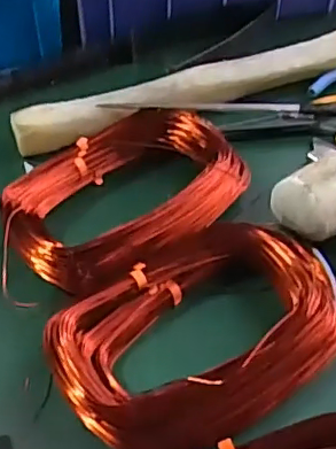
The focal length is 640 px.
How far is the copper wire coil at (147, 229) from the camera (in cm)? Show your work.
Edges: (16, 251), (223, 135)
Actual span ≈ 17.3 cm
Apparent span = √((223 − 16)² + (251 − 135)²) = 237 px
Depth = focal length × actual span / apparent span = 640 × 17.3 / 237 = 46.7 cm
